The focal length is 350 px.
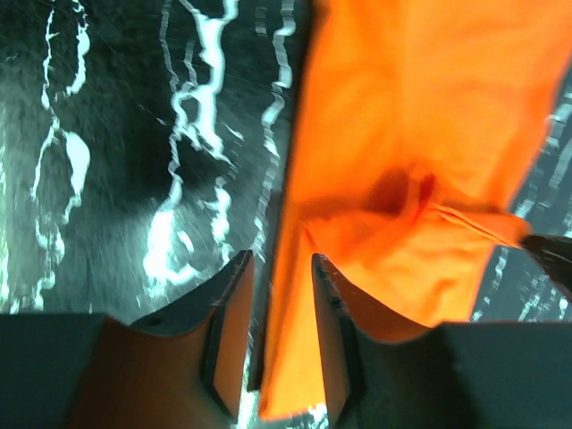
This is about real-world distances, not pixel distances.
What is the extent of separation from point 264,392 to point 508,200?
252mm

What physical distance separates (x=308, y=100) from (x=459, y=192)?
142 mm

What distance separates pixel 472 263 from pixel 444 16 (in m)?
0.195

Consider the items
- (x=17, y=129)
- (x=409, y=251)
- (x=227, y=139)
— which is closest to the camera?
(x=17, y=129)

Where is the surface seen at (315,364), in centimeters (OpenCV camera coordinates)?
(2.0, 10.2, 24.3)

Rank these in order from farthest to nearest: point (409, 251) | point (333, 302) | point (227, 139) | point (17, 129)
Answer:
point (409, 251)
point (227, 139)
point (17, 129)
point (333, 302)

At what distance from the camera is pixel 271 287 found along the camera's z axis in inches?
8.89

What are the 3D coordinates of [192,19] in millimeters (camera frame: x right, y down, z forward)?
(-41, -87, 150)

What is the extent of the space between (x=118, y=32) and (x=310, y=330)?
19.1 cm

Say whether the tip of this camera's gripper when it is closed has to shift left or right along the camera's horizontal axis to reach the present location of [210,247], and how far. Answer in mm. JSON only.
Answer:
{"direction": "left", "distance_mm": 41}

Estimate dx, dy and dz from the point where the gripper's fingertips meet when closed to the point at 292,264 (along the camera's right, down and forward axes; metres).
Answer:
(0.005, 0.009, 0.060)

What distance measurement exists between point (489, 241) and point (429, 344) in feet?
0.967

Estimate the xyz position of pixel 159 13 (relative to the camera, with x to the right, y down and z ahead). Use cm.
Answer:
(-5.4, -8.5, 14.4)

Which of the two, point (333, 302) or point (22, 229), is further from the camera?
point (22, 229)

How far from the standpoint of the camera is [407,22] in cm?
18.6

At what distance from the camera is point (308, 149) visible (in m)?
0.192

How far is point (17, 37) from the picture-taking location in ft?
0.418

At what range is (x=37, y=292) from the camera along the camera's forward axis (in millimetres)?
162

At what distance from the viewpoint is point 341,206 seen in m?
0.211

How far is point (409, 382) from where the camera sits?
1.83 inches

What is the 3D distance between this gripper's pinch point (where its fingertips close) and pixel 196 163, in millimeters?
69

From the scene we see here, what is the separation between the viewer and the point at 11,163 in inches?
5.50

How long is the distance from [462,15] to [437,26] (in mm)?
19

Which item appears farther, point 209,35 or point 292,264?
point 292,264

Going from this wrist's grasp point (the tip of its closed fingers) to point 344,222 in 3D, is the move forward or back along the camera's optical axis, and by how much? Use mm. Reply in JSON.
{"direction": "forward", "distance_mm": 54}

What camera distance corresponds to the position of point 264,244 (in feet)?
0.693
